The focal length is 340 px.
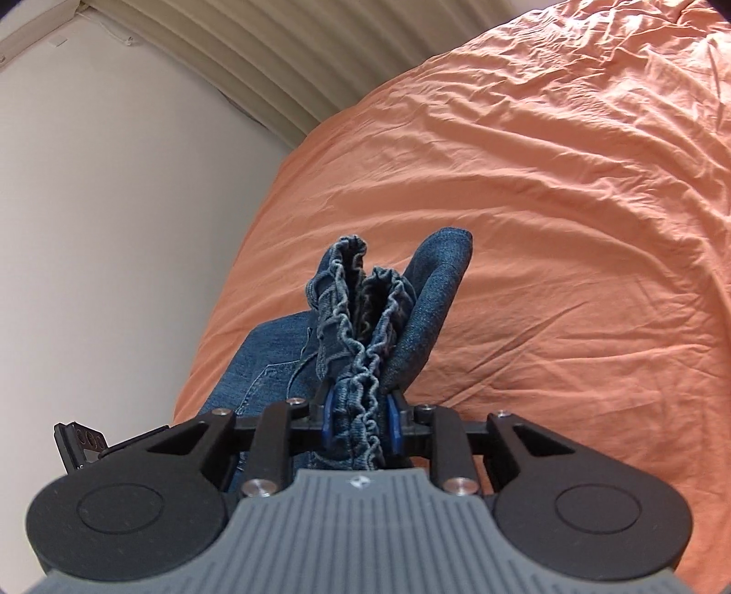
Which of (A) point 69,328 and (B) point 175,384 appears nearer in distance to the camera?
(A) point 69,328

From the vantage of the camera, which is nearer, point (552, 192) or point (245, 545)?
point (245, 545)

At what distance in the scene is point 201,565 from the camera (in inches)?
1.42

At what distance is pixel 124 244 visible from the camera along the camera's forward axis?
1150 mm

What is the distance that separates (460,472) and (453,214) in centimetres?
41.1

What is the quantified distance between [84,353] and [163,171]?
35.10 inches

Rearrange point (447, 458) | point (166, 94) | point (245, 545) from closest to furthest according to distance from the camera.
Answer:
point (245, 545) < point (447, 458) < point (166, 94)

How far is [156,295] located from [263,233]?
26.25 inches

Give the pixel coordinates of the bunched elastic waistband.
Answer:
[360,320]

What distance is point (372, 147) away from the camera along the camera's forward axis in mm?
727

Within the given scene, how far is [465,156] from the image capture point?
1.578ft

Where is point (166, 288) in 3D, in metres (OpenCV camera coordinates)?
(-0.813, -0.082, 1.264)

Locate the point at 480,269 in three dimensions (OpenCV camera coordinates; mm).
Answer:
(132, -43, 372)

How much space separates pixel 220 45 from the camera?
1.35m

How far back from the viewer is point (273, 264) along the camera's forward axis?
751 mm

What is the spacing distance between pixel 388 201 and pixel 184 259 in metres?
1.14

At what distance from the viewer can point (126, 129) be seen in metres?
1.19

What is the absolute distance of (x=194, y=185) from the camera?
145.0cm
